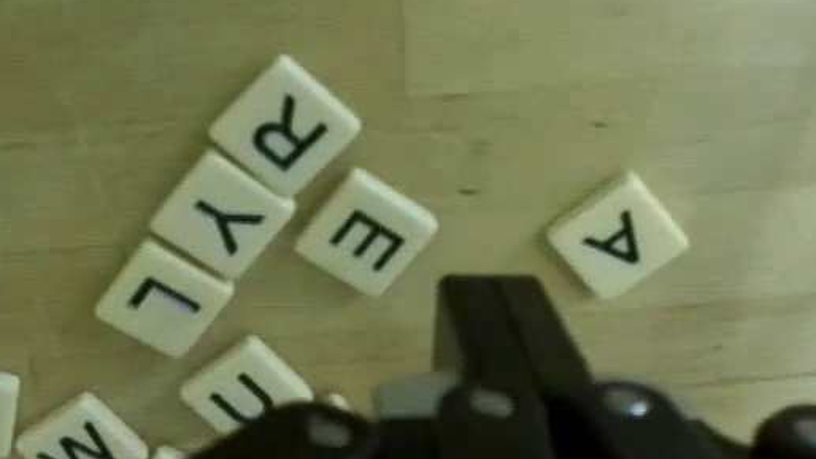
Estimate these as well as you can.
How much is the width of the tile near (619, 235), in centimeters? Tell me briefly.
Measured across, the tile near (619, 235) comes to 2.0cm.

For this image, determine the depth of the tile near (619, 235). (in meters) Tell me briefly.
Looking through the camera, the tile near (619, 235) is about 0.208m away.

